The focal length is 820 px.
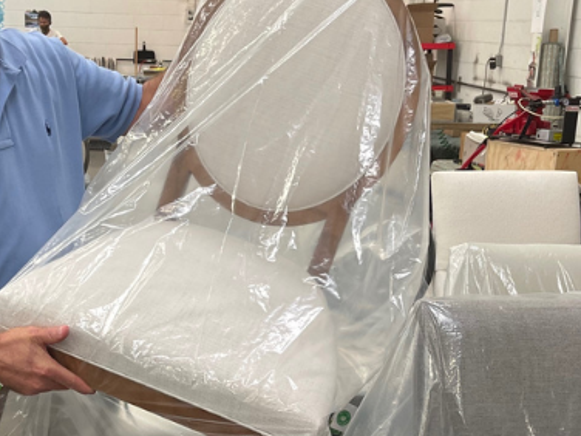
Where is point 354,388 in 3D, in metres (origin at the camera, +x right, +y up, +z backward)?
(0.08, -0.21, -1.02)

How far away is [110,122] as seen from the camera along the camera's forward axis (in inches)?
56.1

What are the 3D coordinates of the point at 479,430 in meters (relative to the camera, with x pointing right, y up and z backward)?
(0.28, -0.32, -1.26)

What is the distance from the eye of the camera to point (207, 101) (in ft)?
3.56

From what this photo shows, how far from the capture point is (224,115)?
1.08 m

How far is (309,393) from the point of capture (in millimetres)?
884

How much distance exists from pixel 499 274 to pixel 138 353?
1.21 m

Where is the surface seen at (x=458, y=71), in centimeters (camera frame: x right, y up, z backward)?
(138, 121, -715)

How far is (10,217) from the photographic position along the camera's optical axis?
3.88 ft

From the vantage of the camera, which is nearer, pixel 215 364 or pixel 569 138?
pixel 215 364

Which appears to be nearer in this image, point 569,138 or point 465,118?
point 569,138

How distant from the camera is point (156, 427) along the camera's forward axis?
1.03 meters

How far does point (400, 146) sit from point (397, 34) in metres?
0.14

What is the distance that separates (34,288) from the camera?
93cm

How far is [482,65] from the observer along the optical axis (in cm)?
659

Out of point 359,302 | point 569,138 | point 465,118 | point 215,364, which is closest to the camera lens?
point 215,364

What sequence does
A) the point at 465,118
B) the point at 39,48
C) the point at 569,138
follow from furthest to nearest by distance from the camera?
the point at 465,118 > the point at 569,138 > the point at 39,48

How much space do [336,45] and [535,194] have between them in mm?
1595

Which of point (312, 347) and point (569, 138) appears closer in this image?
point (312, 347)

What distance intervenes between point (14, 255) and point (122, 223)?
0.81ft

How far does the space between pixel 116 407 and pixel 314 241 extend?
1.09 feet

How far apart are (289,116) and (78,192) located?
45 cm

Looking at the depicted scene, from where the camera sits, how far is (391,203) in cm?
108
